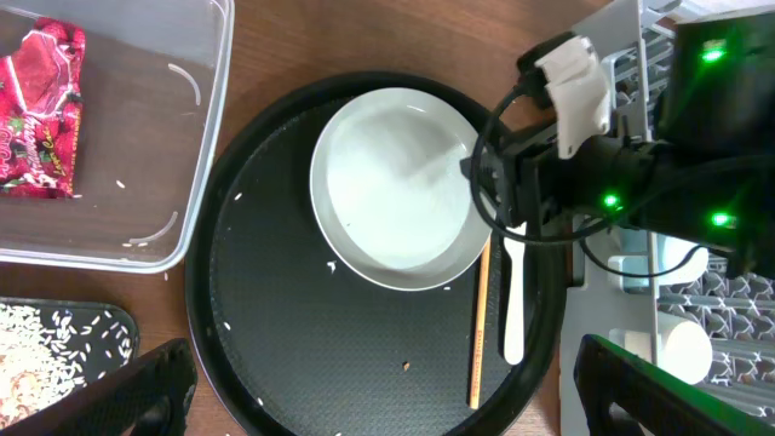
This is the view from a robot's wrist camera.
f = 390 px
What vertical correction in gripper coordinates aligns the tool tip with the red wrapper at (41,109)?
2.1 centimeters up.
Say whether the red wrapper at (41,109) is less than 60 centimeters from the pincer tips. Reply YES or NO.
YES.
